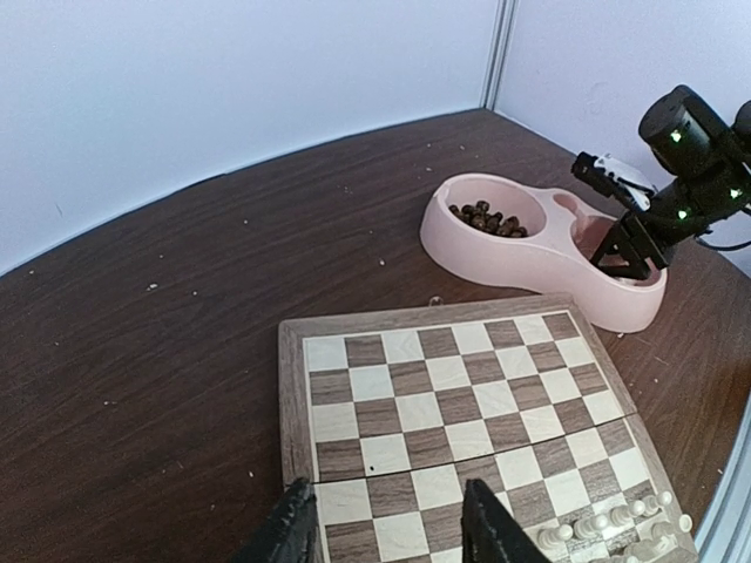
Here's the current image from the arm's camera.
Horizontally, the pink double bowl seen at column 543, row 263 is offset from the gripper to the right.
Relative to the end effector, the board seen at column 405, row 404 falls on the right.
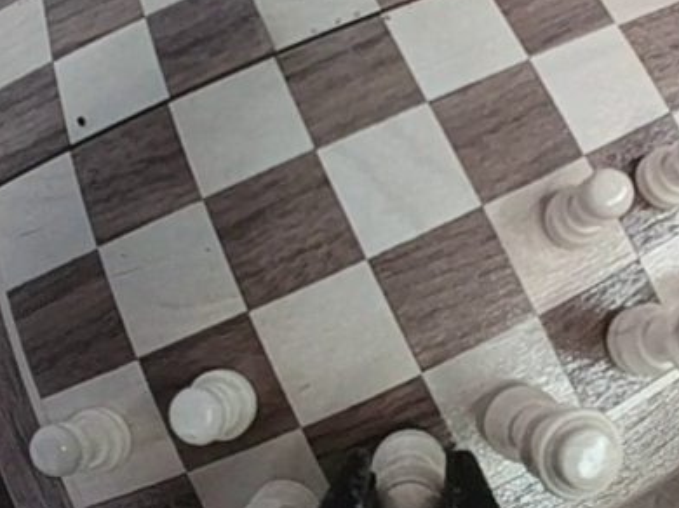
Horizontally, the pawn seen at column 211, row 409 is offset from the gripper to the left.
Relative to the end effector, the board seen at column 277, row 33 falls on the left.
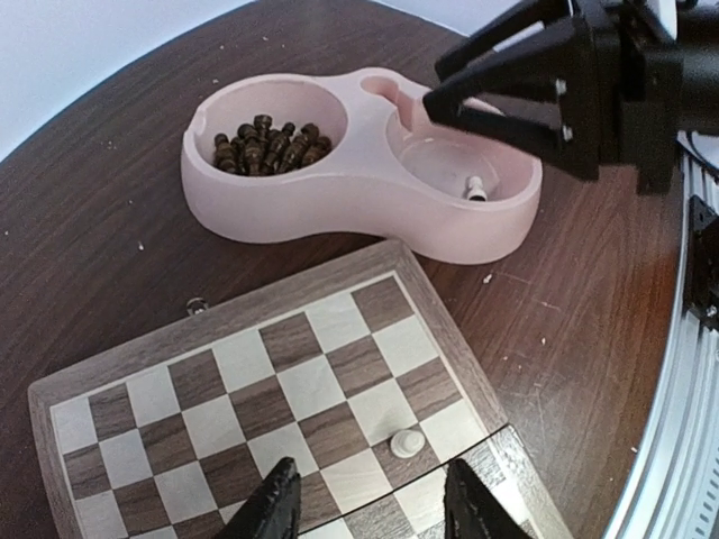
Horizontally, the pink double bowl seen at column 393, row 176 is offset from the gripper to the right.
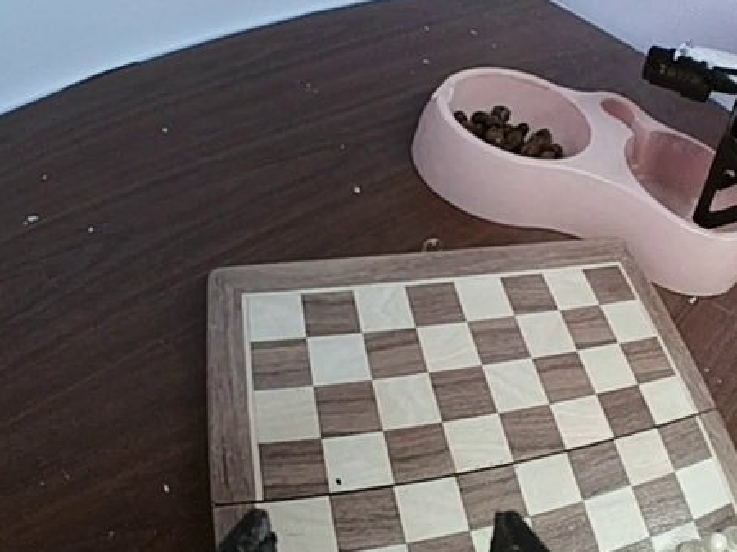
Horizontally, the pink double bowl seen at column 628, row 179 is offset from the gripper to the right.
